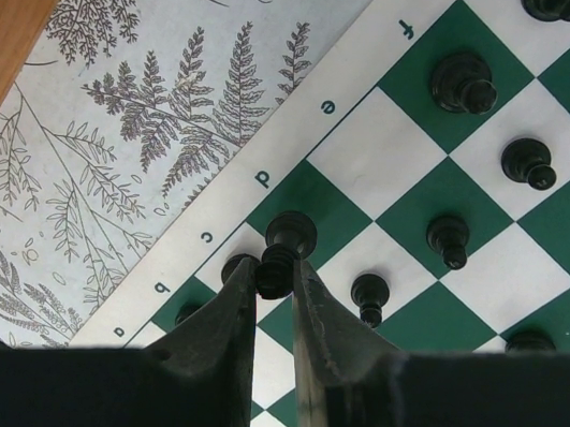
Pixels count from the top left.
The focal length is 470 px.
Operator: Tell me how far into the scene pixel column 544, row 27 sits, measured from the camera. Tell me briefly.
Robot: Somewhere near 147 millimetres.
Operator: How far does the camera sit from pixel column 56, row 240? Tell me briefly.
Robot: Roughly 212 millimetres.
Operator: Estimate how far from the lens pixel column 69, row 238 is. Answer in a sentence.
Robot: I'd estimate 211 millimetres.
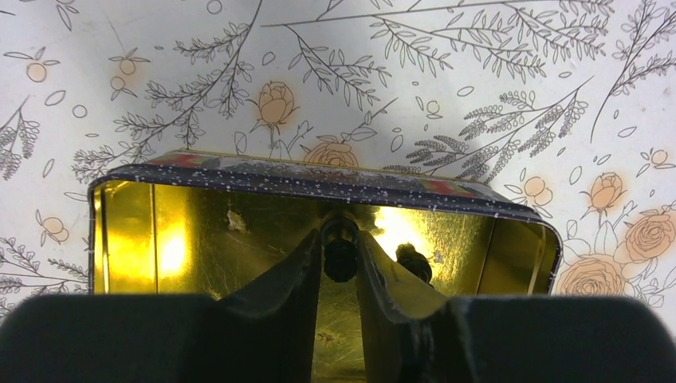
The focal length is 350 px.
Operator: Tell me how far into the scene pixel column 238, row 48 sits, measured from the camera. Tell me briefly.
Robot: Somewhere near 153 millimetres.
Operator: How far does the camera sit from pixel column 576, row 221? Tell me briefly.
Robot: Roughly 180 millimetres.
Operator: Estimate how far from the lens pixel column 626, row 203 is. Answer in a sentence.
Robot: I'd estimate 179 millimetres.
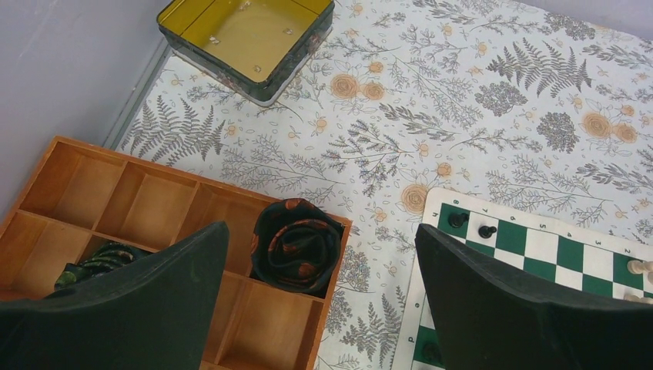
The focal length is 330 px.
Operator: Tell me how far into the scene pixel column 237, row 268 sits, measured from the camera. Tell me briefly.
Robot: Somewhere near 376 millimetres.
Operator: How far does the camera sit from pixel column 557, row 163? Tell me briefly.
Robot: Roughly 440 millimetres.
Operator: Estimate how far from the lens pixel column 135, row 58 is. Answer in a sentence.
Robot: I'd estimate 465 millimetres.
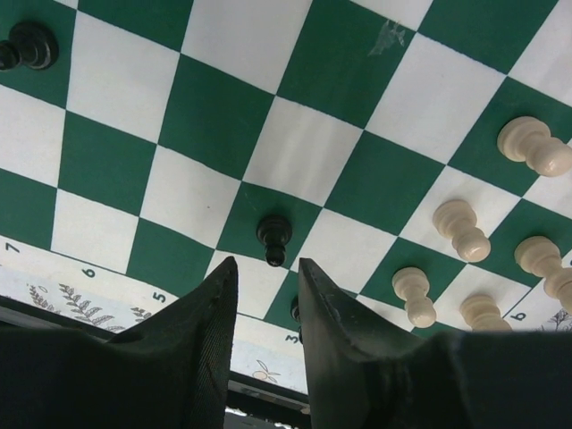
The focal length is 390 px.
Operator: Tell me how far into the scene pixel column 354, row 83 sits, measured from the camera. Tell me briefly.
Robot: Somewhere near 141 millimetres.
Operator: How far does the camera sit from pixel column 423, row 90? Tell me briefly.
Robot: Roughly 142 millimetres.
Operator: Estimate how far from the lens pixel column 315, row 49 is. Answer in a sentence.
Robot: I'd estimate 135 millimetres.
